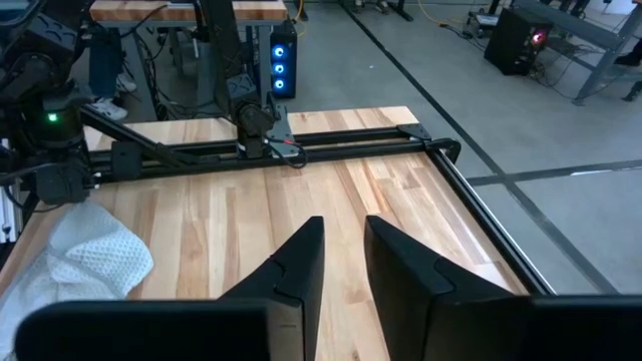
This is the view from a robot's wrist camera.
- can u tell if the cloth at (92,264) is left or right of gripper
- The answer is left.
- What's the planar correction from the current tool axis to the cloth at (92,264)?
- You'd move 0.304 m to the left and 0.195 m down.
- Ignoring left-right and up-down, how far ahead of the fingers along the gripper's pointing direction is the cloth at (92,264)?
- Approx. 0.257 m.
